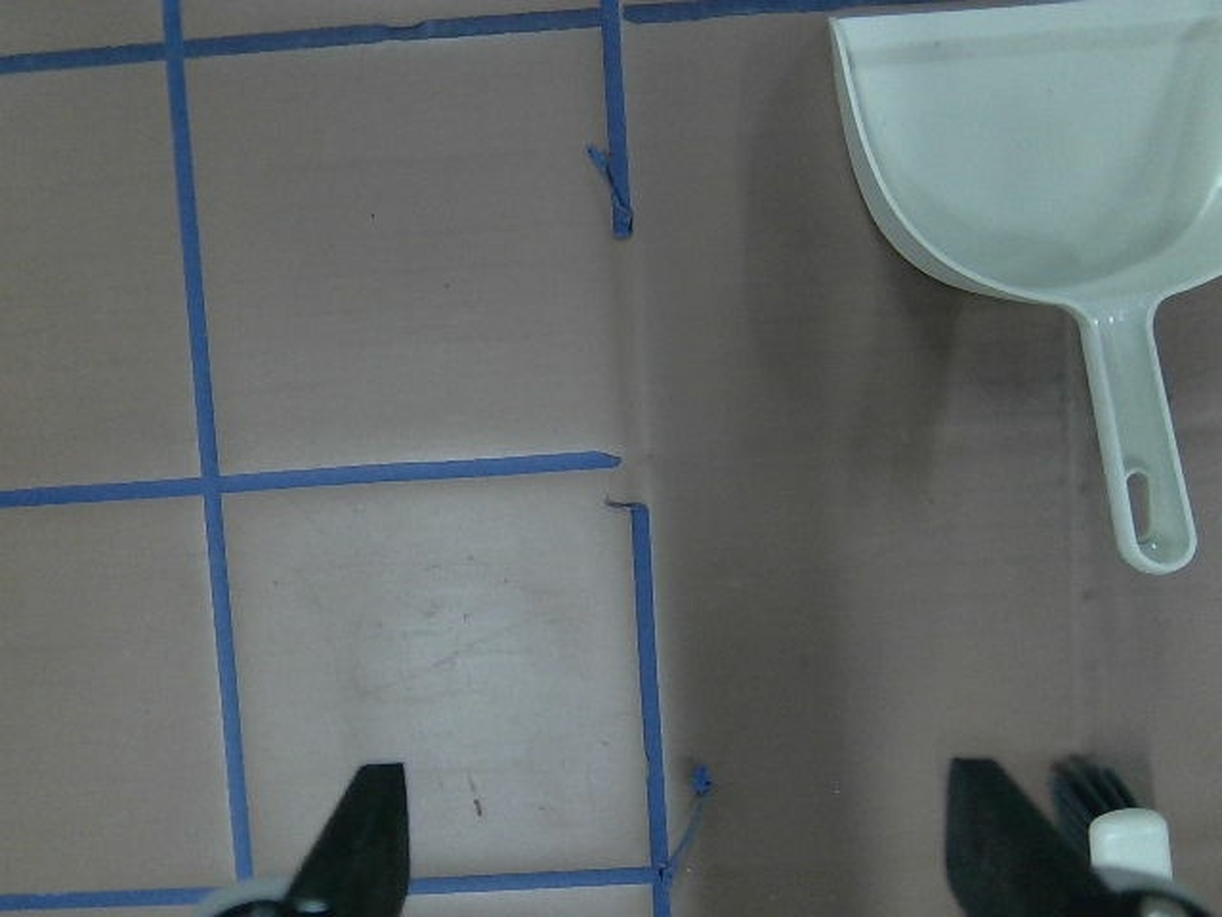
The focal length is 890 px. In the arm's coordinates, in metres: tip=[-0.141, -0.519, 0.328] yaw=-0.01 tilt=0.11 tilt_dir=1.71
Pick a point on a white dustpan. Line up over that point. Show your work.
White dustpan: at (1037, 144)
Going straight down, the gripper lands at: (653, 559)
Error right in the image ≈ 0.212 m
Error up in the image ≈ 0.223 m
Image right, in the arm's axes = (cos(yaw), sin(yaw)) = (cos(-0.01), sin(-0.01)) = (1.000, -0.010)
Image up, in the arm's axes = (-sin(yaw), cos(yaw)) = (0.010, 1.000)
Move = error right * image right + error up * image up = 0.212 * (1.000, -0.010) + 0.223 * (0.010, 1.000) = (0.214, 0.221) m
Goal = tip + move = (-0.141, -0.519) + (0.214, 0.221) = (0.073, -0.298) m
Length of the move = sqrt(0.214^2 + 0.221^2) = 0.308 m
Lined up before moving (within 0.02 m)? 0.308 >= 0.02, so no
